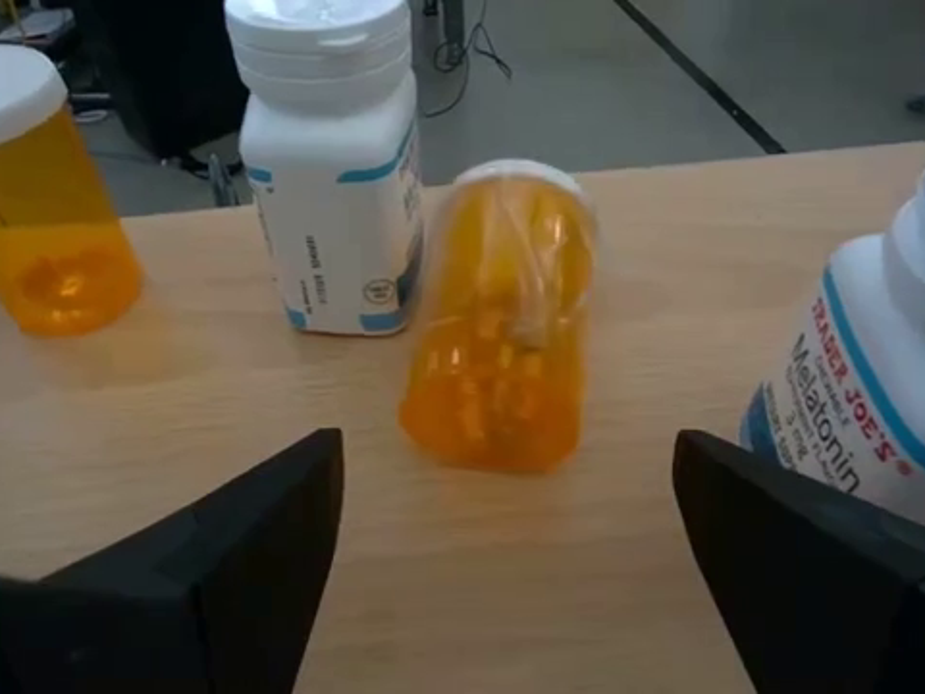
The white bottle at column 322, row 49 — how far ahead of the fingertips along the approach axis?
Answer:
4.2 centimetres.
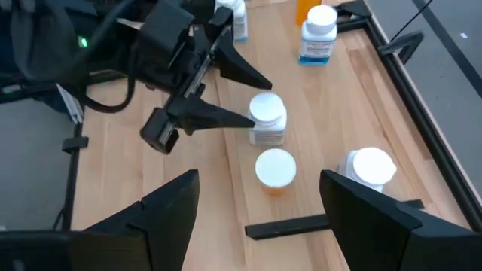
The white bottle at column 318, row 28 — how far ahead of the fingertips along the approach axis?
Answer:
26.9 centimetres.
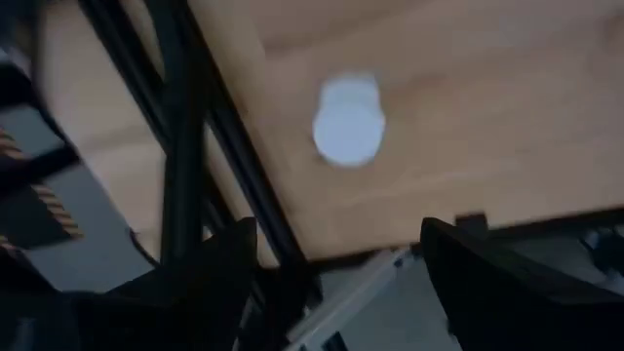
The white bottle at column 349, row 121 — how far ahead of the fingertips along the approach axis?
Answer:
8.2 centimetres.
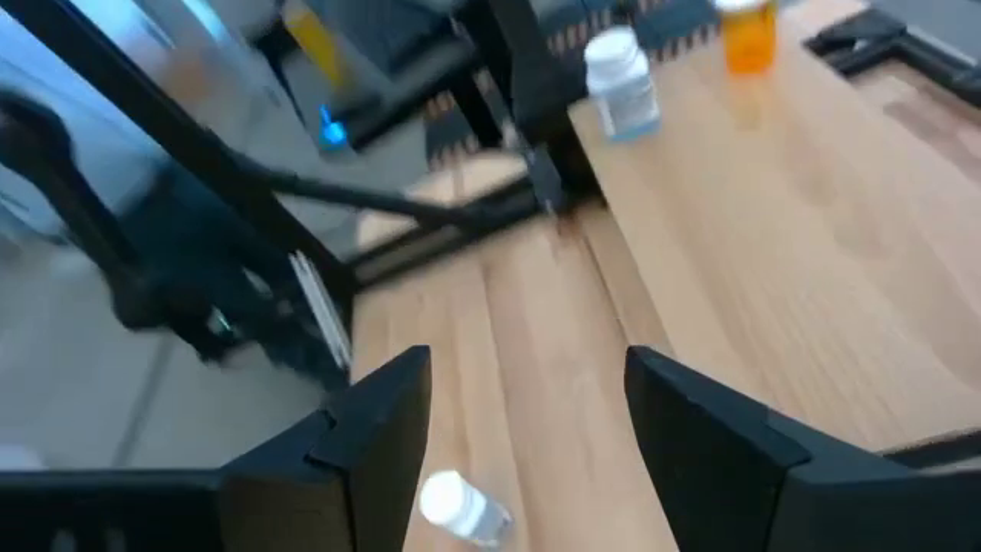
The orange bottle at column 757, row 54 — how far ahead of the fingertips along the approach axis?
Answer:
35.8 centimetres.
